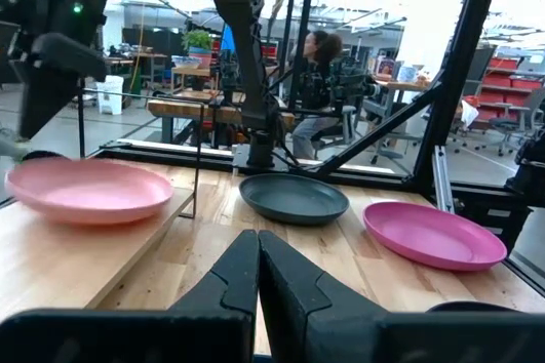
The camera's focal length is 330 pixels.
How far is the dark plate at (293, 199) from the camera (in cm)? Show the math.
Actual span: about 18.8 cm
Edge pixels: (241, 190), (346, 209)
Span in pixels = sqrt((346 - 241)^2 + (209 - 190)^2) = 107 px
Depth = focal length * actual span / span in pixels = 330 * 18.8 / 107 = 58.0 cm
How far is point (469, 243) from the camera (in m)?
0.523
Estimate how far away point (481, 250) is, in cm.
49.5
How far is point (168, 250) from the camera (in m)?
0.443
